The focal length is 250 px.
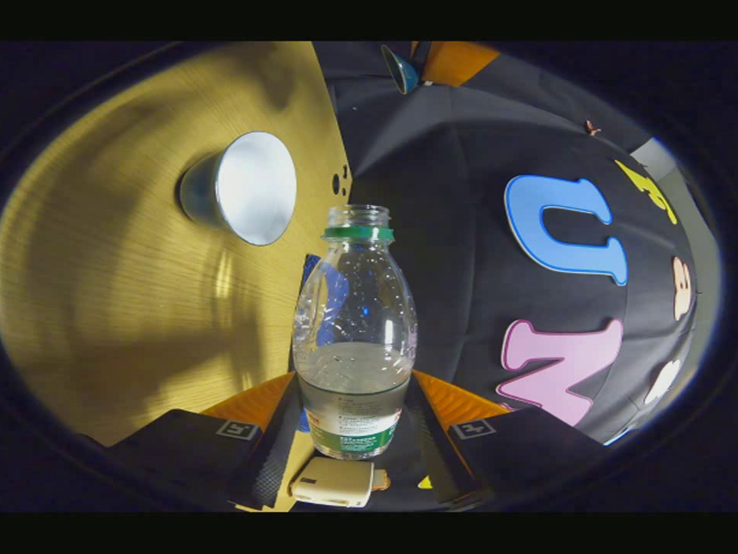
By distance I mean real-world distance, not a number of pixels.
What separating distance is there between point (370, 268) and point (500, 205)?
23.04 inches

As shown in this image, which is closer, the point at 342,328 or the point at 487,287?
the point at 342,328

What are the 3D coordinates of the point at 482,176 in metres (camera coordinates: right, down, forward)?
(0.289, -0.292, 0.552)

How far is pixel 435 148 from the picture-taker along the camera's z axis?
22.28 inches

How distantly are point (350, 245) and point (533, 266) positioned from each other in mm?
589

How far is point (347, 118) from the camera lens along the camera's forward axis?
60.6cm

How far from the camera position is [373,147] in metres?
0.609

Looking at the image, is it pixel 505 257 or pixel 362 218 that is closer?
pixel 362 218

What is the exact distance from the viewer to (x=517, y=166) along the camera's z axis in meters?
0.521

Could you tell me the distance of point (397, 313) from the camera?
0.110m

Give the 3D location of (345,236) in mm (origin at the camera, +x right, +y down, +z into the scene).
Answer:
(-10, -21, 112)

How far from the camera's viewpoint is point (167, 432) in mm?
49

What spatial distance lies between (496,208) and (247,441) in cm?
66.3

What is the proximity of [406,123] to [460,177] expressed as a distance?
22.4 centimetres

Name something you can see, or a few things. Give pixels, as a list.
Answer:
- green neck ring [359, 234]

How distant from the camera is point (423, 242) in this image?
2.021 feet

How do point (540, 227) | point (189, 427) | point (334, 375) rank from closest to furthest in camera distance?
1. point (189, 427)
2. point (334, 375)
3. point (540, 227)

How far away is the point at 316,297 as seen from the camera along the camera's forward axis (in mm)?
110
